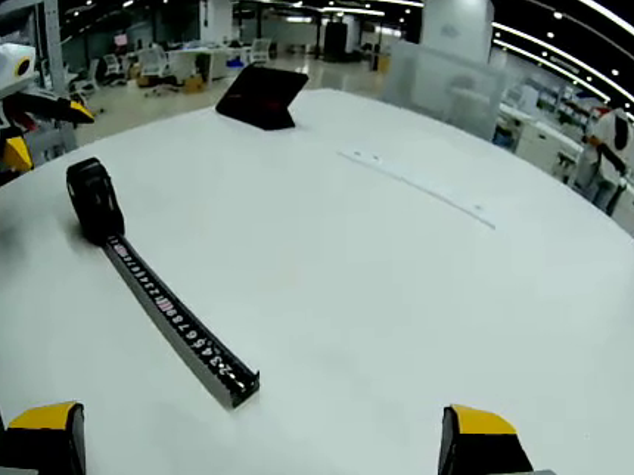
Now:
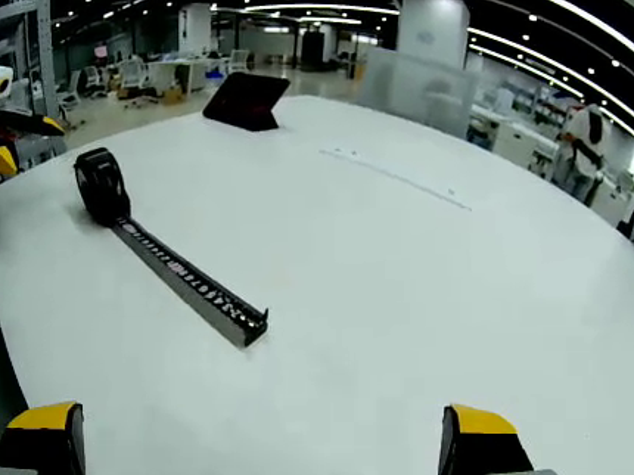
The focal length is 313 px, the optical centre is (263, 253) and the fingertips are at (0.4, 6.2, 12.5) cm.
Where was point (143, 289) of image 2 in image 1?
[131, 316]
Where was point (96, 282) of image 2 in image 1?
[85, 303]
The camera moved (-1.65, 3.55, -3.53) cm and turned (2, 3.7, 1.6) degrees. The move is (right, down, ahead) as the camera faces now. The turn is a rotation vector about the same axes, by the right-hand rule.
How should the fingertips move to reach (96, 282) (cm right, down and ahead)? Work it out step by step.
In image 1: (85, 303)
Lens distortion: too large to triangulate
Depth ≈ 25.9 cm
Right of the camera ≈ -15.4 cm
Down from the camera ≈ 2.7 cm
Offset = (right, down, depth) − fingertips = (-15.4, 2.7, 25.9) − (0.4, 6.2, 12.5) = (-15.8, -3.5, 13.4) cm
Is that point where the fingertips would close? no
